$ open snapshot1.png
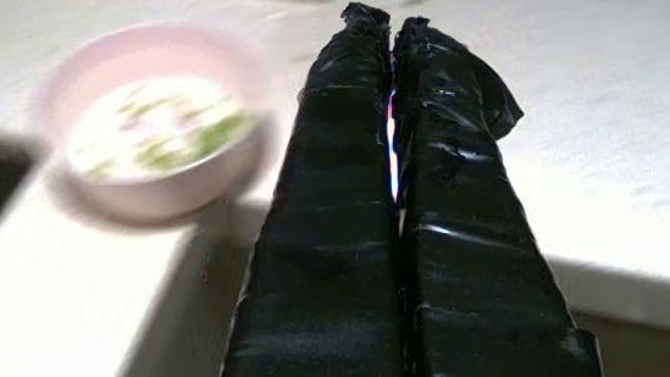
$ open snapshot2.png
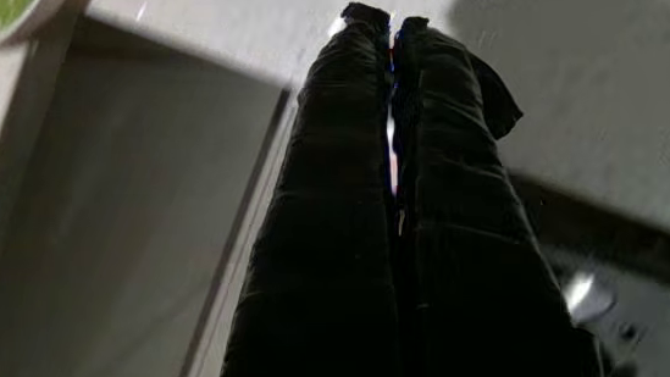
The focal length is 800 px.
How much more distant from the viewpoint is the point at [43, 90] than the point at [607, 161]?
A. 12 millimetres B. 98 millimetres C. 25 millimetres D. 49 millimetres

D. 49 millimetres

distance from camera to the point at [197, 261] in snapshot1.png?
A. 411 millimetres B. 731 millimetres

A. 411 millimetres

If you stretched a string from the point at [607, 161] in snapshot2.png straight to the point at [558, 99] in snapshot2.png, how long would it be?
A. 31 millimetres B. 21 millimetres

A. 31 millimetres

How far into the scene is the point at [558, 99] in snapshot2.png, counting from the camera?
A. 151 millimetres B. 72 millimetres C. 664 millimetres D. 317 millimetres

D. 317 millimetres

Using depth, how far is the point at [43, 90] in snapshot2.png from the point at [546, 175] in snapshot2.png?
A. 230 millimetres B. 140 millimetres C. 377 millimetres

A. 230 millimetres

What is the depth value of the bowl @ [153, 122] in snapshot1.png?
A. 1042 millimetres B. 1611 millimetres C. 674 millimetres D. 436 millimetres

D. 436 millimetres

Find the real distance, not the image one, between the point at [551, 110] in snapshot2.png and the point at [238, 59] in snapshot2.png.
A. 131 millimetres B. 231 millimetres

A. 131 millimetres

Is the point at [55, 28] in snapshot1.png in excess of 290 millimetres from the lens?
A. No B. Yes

B. Yes

